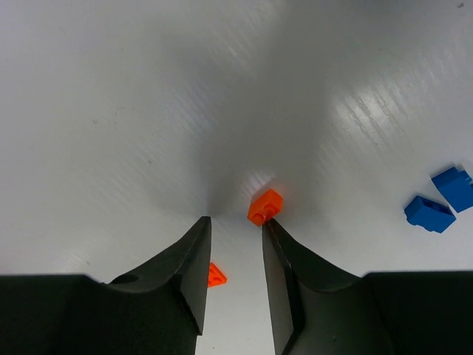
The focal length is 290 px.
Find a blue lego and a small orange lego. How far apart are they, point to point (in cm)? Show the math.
Blue lego: at (426, 214), depth: about 12.2 cm
Small orange lego: at (268, 205), depth: about 13.5 cm
Offset in the image plane: about 6.6 cm
Depth offset = 13.5 - 12.2 = 1.3 cm
Straight-line distance = sqrt(offset in the image plane^2 + depth offset^2) = sqrt(6.6^2 + 1.3^2) = 6.7 cm
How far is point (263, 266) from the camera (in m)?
0.17
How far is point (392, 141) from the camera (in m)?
0.11
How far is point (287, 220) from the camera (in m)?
0.15
